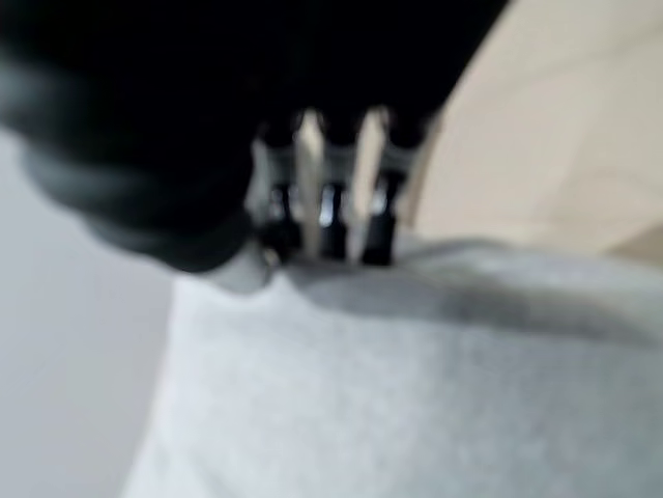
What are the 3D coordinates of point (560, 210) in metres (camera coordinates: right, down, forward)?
(0.150, -0.033, 0.201)

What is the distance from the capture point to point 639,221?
0.565ft

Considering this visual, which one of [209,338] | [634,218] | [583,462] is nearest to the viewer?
[583,462]

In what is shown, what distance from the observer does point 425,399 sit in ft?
0.31

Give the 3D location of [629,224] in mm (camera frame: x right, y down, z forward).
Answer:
(169, -22, 176)

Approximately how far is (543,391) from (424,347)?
0.03m

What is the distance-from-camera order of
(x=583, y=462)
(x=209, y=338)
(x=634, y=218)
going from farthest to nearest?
(x=634, y=218)
(x=209, y=338)
(x=583, y=462)

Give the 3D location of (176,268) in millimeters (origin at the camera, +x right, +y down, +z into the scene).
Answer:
(-30, 1, 71)

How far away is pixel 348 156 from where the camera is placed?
0.320ft

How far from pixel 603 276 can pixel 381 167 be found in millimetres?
77

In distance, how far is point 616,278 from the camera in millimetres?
101

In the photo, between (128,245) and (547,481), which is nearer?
(128,245)

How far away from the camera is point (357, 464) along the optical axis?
0.10 meters

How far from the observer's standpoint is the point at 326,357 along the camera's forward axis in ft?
0.34

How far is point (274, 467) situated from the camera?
10.7 centimetres

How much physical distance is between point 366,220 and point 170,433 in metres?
0.11

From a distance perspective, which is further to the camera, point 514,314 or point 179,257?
point 514,314

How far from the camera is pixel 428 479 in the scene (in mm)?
91

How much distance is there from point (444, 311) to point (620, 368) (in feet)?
0.15

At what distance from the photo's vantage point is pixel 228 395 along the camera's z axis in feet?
0.38

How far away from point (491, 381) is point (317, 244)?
0.215ft

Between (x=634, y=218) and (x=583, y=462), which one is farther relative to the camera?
(x=634, y=218)
